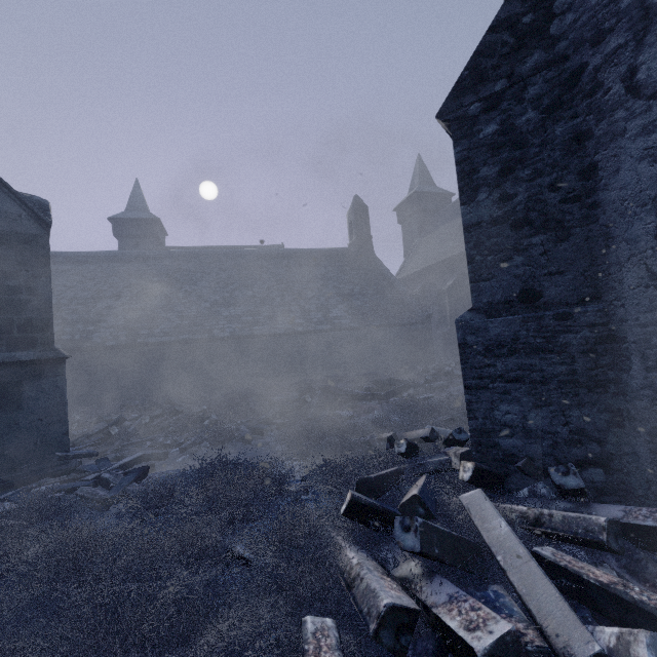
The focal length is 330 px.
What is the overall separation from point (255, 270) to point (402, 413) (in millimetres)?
15772

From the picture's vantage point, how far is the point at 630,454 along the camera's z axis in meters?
3.01

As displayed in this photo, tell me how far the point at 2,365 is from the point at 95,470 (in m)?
2.40

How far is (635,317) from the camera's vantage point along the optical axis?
2889 mm

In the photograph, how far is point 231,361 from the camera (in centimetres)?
1598

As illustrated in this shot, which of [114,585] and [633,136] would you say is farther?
[633,136]

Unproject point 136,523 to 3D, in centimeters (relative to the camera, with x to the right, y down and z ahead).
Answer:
(-213, 215, 363)

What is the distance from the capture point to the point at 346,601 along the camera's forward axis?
7.63 ft

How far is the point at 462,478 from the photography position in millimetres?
3656

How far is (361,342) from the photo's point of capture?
1783 centimetres

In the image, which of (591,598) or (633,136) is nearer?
(591,598)

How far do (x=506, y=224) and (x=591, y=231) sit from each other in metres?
0.76

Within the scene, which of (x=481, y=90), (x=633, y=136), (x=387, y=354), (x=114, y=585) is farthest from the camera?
(x=387, y=354)

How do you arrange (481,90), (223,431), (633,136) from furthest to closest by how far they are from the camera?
(223,431) > (481,90) > (633,136)

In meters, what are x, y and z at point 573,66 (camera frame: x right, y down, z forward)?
(2.41, -2.58, 3.23)

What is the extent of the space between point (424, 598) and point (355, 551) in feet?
2.47

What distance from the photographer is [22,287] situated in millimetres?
5938

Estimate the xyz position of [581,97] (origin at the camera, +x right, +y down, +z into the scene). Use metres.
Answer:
(2.45, -2.24, 3.18)

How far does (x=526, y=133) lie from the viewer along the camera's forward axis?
3.49 m

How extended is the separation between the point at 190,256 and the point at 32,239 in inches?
640

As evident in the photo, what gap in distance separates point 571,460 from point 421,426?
127 inches

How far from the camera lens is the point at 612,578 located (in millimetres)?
2148

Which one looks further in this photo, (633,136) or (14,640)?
(633,136)
